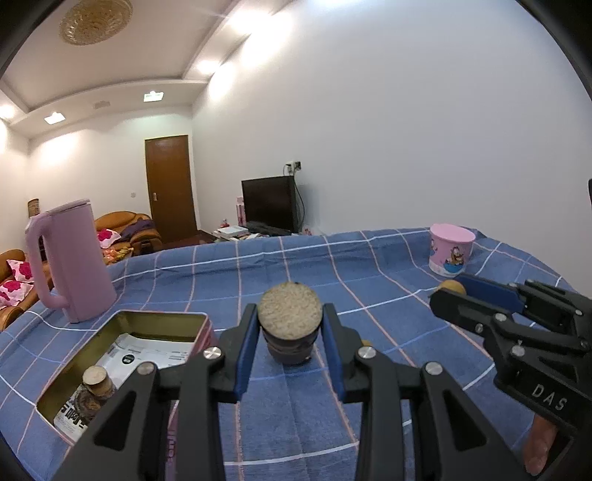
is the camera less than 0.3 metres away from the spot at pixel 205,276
no

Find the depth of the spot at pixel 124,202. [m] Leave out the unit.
3.173

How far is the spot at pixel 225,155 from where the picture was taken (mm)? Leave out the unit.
2678

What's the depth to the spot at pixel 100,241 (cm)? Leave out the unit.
236.9

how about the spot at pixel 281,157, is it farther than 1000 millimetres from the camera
yes

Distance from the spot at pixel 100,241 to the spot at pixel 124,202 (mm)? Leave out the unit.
1121

